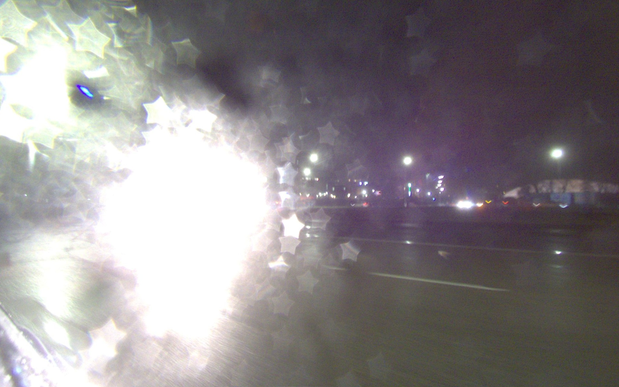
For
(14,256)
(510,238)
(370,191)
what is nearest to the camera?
(14,256)

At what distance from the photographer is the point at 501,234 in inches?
477

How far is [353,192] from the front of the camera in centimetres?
7950

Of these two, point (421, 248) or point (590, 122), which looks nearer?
point (421, 248)

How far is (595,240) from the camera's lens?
10.2 metres

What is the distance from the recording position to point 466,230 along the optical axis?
13.1 metres

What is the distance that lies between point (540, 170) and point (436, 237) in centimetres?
7919

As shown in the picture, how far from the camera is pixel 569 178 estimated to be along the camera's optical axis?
73.3 meters

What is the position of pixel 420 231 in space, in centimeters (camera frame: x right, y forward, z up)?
(451, 1328, -152)

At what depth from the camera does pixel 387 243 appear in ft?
32.9

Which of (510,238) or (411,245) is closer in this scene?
(411,245)

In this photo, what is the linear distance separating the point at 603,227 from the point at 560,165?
76.5 meters

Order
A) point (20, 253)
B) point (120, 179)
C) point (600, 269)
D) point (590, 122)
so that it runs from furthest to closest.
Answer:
point (120, 179) > point (590, 122) > point (20, 253) > point (600, 269)

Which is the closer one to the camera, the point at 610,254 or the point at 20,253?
the point at 610,254

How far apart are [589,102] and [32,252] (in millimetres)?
28113

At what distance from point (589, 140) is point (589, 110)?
5.82 ft

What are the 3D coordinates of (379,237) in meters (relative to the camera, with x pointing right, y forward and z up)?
(2.50, 11.58, -1.53)

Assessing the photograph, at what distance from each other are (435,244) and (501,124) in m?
24.2

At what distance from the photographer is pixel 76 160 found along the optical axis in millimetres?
34171

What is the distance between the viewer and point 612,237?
429 inches

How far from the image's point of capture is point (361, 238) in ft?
37.2

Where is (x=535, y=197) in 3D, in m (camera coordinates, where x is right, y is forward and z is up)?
(52.65, 76.36, -0.78)

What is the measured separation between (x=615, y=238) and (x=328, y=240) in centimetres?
936
